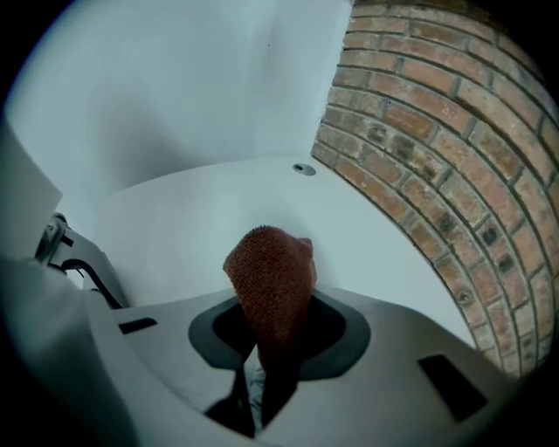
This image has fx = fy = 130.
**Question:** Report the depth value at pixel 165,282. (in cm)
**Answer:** 13.0

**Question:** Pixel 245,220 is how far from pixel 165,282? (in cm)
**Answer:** 14.8

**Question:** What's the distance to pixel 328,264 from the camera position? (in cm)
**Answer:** 18.6

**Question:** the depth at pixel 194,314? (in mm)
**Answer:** 120

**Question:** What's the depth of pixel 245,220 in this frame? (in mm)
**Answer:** 215

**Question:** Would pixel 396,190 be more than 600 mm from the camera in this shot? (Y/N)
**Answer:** N

